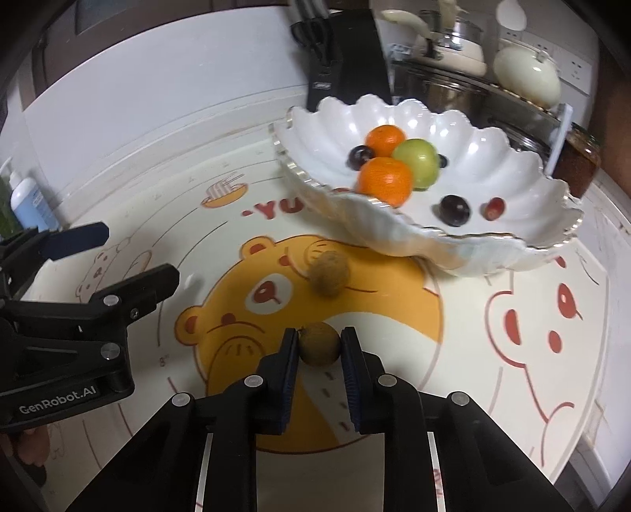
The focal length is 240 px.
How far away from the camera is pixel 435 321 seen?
138 millimetres

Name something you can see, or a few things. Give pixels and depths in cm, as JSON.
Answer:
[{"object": "small round longan", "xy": [319, 344], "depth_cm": 11.0}, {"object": "cream silicone mat", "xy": [165, 221], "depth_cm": 21.4}]

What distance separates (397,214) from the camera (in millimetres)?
95

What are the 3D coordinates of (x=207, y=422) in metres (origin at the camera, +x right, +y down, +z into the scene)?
(-0.035, 0.048, 0.060)

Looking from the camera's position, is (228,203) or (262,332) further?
(228,203)

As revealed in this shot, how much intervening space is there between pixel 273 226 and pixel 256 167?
119 millimetres

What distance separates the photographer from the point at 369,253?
0.17 m

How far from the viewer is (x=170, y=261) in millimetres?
177

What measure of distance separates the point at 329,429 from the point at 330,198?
4.59 inches

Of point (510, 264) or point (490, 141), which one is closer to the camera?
point (510, 264)

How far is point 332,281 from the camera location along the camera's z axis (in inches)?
5.54

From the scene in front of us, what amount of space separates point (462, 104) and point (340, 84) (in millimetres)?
263

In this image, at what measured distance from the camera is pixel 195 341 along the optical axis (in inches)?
5.28

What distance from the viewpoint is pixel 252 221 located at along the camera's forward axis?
0.20m

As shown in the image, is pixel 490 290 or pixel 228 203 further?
pixel 228 203

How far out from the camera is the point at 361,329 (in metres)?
0.14

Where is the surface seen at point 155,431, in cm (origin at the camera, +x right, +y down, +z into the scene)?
(-4.7, 4.6, 4.7)

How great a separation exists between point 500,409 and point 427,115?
33.0 cm
